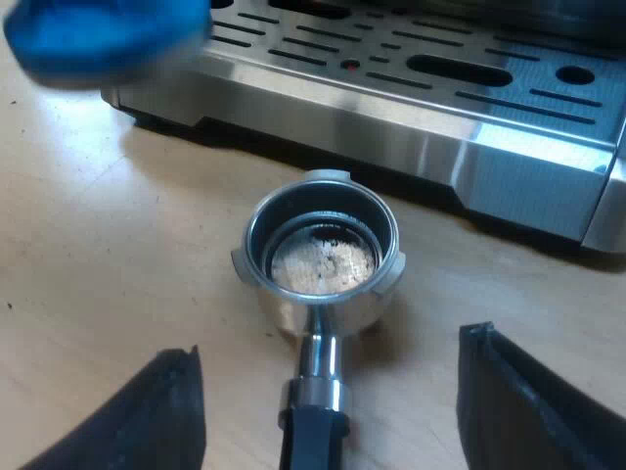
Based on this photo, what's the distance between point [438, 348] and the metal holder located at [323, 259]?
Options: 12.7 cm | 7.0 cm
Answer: 7.0 cm
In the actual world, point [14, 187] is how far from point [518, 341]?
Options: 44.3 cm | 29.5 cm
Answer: 29.5 cm
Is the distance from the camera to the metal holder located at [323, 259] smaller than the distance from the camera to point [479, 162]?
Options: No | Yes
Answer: Yes
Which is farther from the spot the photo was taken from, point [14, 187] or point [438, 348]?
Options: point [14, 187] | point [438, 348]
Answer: point [14, 187]
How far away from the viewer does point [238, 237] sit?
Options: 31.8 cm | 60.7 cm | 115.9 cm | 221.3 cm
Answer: 31.8 cm
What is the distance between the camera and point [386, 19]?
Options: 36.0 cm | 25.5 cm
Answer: 36.0 cm
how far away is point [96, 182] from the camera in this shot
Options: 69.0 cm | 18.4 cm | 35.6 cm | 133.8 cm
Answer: 35.6 cm
